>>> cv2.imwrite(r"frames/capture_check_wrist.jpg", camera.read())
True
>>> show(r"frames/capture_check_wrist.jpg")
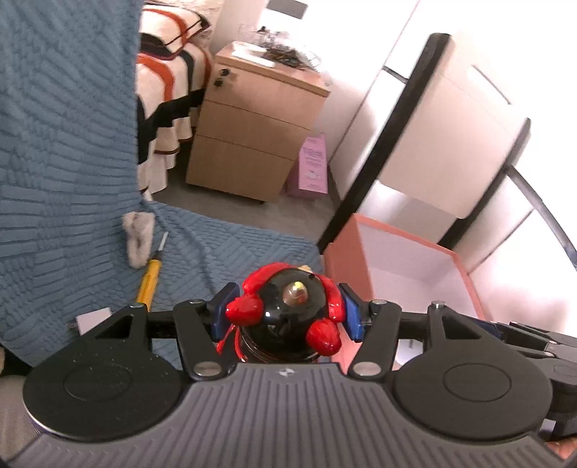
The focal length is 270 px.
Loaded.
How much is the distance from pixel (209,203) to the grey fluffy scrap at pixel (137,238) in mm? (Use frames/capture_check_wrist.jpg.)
Approximately 733 mm.
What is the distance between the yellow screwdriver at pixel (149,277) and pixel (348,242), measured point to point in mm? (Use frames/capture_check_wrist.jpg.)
Around 339 mm.
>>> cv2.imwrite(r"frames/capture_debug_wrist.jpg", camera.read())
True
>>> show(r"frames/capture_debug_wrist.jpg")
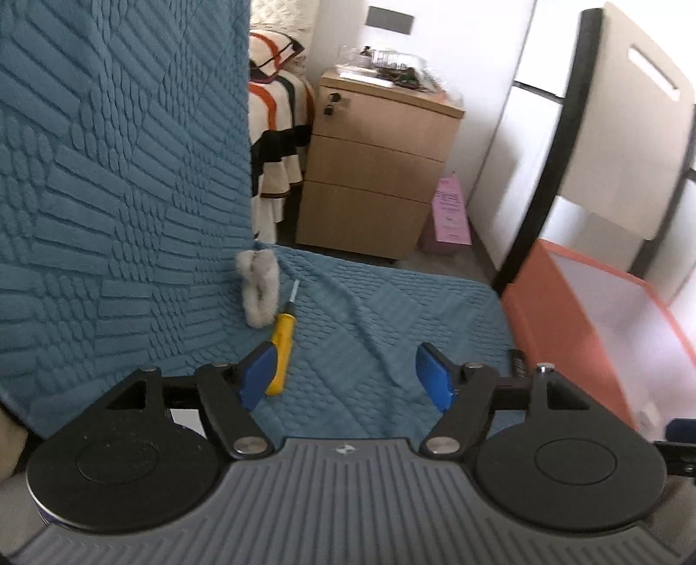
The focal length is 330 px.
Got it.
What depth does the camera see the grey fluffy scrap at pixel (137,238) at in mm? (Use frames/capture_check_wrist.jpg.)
Looks like 383 mm.
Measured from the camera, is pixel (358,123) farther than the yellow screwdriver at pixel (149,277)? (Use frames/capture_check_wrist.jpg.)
yes
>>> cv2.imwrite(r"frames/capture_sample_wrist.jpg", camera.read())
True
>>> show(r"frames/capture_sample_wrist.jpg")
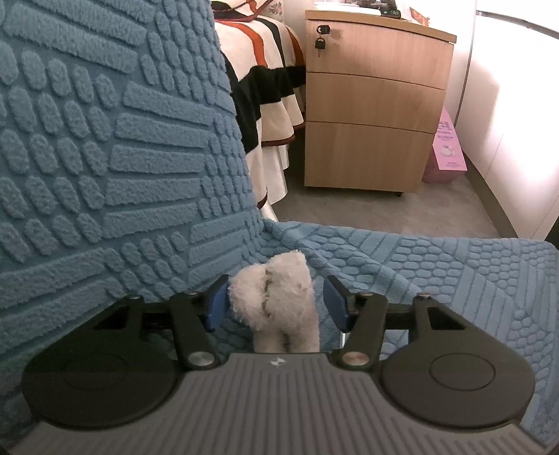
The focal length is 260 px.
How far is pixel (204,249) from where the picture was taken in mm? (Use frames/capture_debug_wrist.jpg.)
Pixel (204,249) sits about 304 mm away.
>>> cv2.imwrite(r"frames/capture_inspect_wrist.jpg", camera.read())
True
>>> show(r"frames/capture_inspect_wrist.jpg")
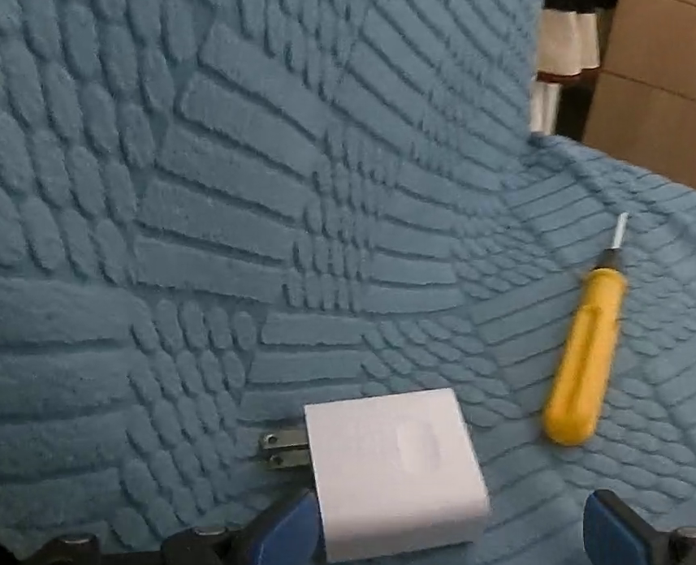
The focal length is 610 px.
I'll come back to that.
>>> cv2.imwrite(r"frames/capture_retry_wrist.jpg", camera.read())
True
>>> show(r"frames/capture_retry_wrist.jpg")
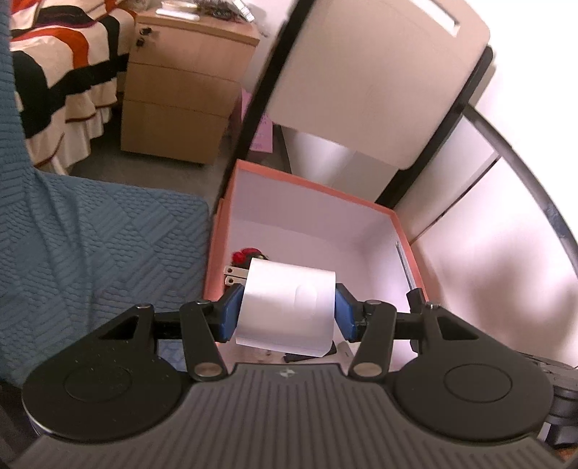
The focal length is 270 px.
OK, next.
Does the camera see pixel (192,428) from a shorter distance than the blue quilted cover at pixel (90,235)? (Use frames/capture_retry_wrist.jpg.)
yes
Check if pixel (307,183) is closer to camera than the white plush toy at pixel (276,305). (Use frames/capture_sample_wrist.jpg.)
no
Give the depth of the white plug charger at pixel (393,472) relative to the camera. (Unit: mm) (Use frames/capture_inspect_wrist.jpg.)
Its depth is about 179 mm.
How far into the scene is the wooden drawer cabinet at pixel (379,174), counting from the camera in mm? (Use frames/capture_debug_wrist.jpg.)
Depth: 942 mm.
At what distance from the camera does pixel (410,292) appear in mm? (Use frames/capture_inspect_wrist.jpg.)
Pixel (410,292) sits about 256 mm away.
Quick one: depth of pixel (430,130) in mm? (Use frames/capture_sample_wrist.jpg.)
Maybe 661 mm.
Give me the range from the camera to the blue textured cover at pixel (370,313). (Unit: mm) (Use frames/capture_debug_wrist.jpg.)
Somewhere near 394 mm.
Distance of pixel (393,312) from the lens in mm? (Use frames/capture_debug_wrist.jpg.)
Estimated at 403 mm.
